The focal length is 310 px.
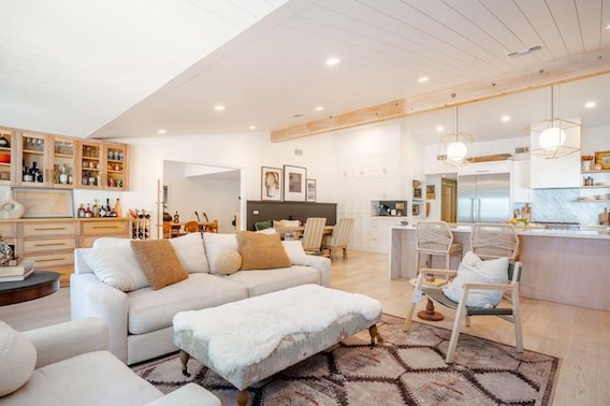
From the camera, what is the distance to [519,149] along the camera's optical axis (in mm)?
6933

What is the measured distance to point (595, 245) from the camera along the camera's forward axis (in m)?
3.45

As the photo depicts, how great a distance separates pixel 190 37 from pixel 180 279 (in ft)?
6.37

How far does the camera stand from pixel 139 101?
3321 millimetres

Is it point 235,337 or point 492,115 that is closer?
point 235,337

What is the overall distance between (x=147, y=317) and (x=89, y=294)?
0.41m

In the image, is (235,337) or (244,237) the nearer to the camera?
(235,337)

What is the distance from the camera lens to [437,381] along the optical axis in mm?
1969

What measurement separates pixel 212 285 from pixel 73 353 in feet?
4.25

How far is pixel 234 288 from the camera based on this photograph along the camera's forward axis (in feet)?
9.04

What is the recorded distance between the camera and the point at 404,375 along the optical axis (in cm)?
204

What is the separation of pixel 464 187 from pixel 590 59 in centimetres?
480

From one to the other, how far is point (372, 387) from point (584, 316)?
9.35ft

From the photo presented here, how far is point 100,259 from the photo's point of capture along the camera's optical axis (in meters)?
2.52

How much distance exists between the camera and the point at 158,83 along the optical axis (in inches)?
116

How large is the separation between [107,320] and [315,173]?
23.4 ft

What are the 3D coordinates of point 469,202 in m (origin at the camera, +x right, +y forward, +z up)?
(4.00, 7.42, 0.01)

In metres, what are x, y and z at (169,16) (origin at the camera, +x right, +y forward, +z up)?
(-0.88, 2.11, 1.21)

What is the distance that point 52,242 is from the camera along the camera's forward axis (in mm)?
4343

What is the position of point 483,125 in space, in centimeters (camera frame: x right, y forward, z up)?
(385, 661, 167)

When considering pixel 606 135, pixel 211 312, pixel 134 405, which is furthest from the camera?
pixel 606 135

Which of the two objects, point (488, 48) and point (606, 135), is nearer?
point (488, 48)

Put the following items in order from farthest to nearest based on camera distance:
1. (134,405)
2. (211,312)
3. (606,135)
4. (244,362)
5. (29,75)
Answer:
1. (606,135)
2. (29,75)
3. (211,312)
4. (244,362)
5. (134,405)
